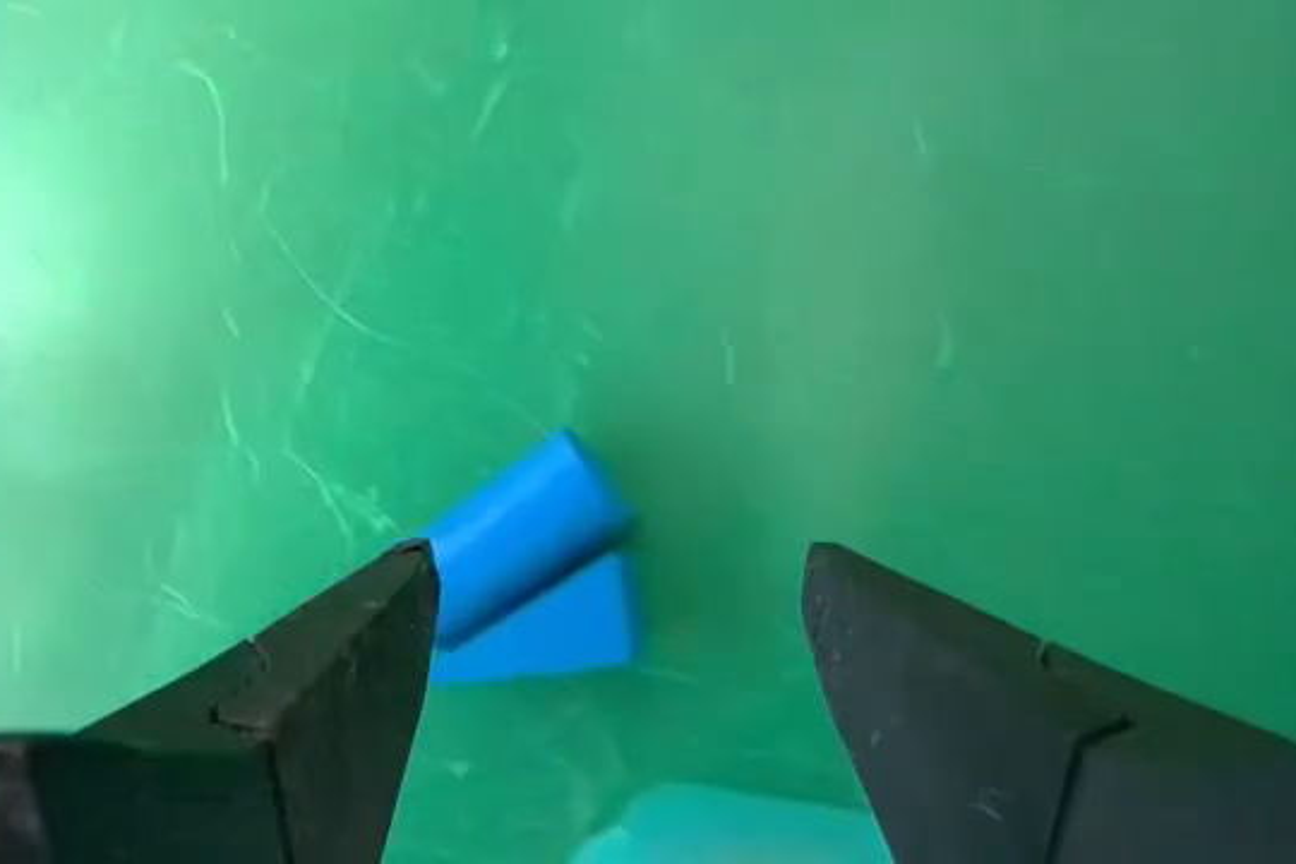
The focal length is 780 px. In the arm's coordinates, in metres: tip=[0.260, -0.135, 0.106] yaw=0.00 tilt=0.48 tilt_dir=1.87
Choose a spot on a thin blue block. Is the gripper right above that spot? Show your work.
Thin blue block: pixel (570, 634)
Where the gripper would land: (650, 549)
Offset right in the picture ~ -0.020 m
Offset up in the picture ~ -0.021 m
Picture right, in the arm's axes = (cos(yaw), sin(yaw)) = (cos(0.00), sin(0.00)) = (1.000, 0.000)
Picture up, in the arm's axes = (-sin(yaw), cos(yaw)) = (0.000, 1.000)
Move = offset right * picture right + offset up * picture up = -0.020 * (1.000, 0.000) + (-0.021) * (0.000, 1.000) = (-0.020, -0.021) m
New position = tip + move = (0.260, -0.135) + (-0.020, -0.021) = (0.240, -0.156) m
Length of the move = sqrt((-0.020)**2 + (-0.021)**2) = 0.029 m
Lined up (within 0.02 m)? 0.029 >= 0.02, so no
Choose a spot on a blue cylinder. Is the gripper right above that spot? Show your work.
Blue cylinder: pixel (548, 517)
Where the gripper would land: (650, 549)
Offset right in the picture ~ -0.024 m
Offset up in the picture ~ 0.009 m
Picture right, in the arm's axes = (cos(yaw), sin(yaw)) = (cos(0.00), sin(0.00)) = (1.000, 0.000)
Picture up, in the arm's axes = (-sin(yaw), cos(yaw)) = (0.000, 1.000)
Move = offset right * picture right + offset up * picture up = -0.024 * (1.000, 0.000) + 0.009 * (0.000, 1.000) = (-0.024, 0.009) m
New position = tip + move = (0.260, -0.135) + (-0.024, 0.009) = (0.236, -0.126) m
Length of the move = sqrt((-0.024)**2 + 0.009**2) = 0.026 m
Lined up (within 0.02 m)? 0.026 >= 0.02, so no
